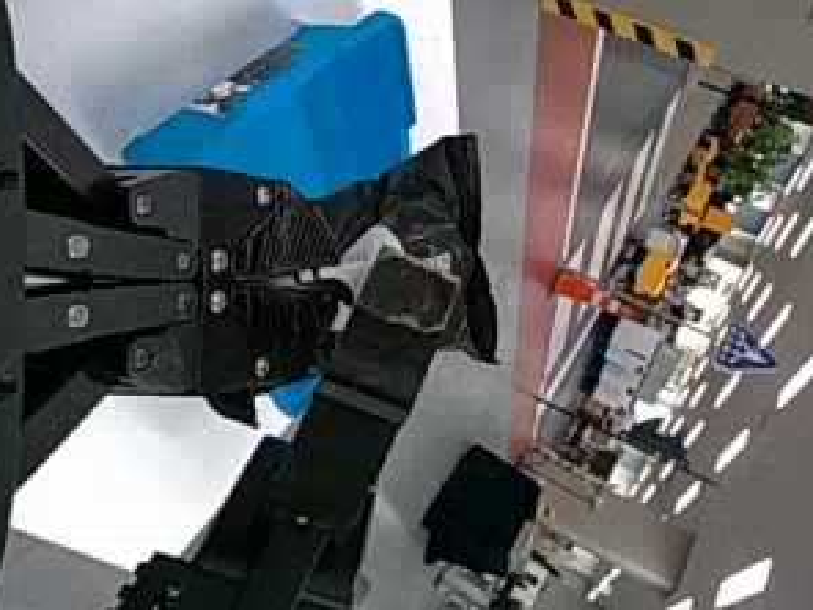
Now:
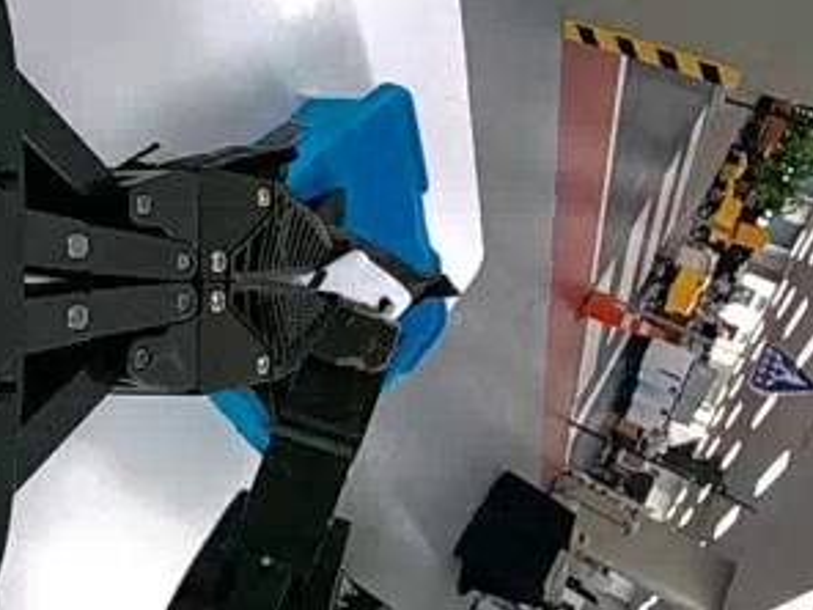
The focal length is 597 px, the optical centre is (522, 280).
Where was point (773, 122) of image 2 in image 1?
[744, 108]
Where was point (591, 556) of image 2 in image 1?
[556, 530]
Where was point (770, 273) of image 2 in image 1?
[736, 258]
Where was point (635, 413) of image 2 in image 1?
[602, 392]
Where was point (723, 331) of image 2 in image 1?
[690, 313]
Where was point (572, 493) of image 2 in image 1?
[539, 468]
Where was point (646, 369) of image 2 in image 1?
[614, 349]
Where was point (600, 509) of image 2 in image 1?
[565, 485]
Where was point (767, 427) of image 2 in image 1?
[730, 405]
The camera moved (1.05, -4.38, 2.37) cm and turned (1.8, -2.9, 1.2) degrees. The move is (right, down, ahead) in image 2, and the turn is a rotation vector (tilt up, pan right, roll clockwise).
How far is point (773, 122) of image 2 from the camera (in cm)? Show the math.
Same point in image 1: (744, 108)
Lens distortion: small
Without the rotation = (744, 108) rotated by (-1.8, 2.9, -1.2) degrees = (773, 120)
Parallax in y = 120 − 122 = -2 px, too small to triangulate
Depth by eye ≈ 927.9 cm
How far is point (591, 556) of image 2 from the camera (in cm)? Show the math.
Same point in image 1: (556, 530)
Lens distortion: small
Without the rotation = (556, 530) rotated by (-1.8, 2.9, -1.2) degrees = (593, 552)
Parallax in y = 552 − 556 = -4 px, too small to triangulate
Depth by eye ≈ 732.3 cm
